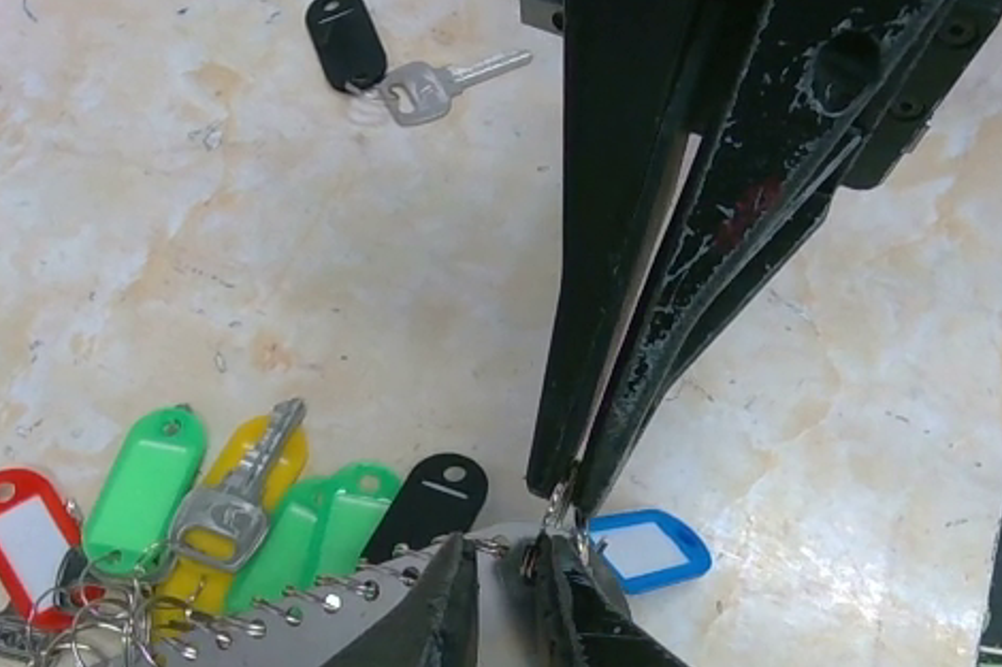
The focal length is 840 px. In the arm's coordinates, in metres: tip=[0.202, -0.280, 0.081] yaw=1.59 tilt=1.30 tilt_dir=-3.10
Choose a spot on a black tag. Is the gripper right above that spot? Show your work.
Black tag: at (337, 22)
Going straight down, the gripper lands at: (512, 572)
Error right in the image ≈ -0.066 m
Error up in the image ≈ 0.213 m
Image right, in the arm's axes = (cos(yaw), sin(yaw)) = (cos(1.59), sin(1.59)) = (-0.019, 1.000)
Image up, in the arm's axes = (-sin(yaw), cos(yaw)) = (-1.000, -0.019)
Move = error right × image right + error up × image up = -0.066 × (-0.019, 1.000) + 0.213 × (-1.000, -0.019) = (-0.212, -0.070) m
New position = tip + move = (0.202, -0.280) + (-0.212, -0.070) = (-0.010, -0.350) m
Length of the move = √((-0.212)² + (-0.070)²) = 0.223 m
Lined up (within 0.02 m)? 0.223 ≥ 0.02, so no
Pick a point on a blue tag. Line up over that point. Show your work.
Blue tag: at (651, 550)
Going straight down, the gripper lands at: (512, 572)
Error right in the image ≈ 0.031 m
Error up in the image ≈ 0.020 m
Image right, in the arm's axes = (cos(yaw), sin(yaw)) = (cos(1.59), sin(1.59)) = (-0.019, 1.000)
Image up, in the arm's axes = (-sin(yaw), cos(yaw)) = (-1.000, -0.019)
Move = error right × image right + error up × image up = 0.031 × (-0.019, 1.000) + 0.020 × (-1.000, -0.019) = (-0.021, 0.031) m
New position = tip + move = (0.202, -0.280) + (-0.021, 0.031) = (0.181, -0.249) m
Length of the move = √((-0.021)² + 0.031²) = 0.037 m
Lined up to begin with (within 0.02 m)? 0.037 ≥ 0.02, so no
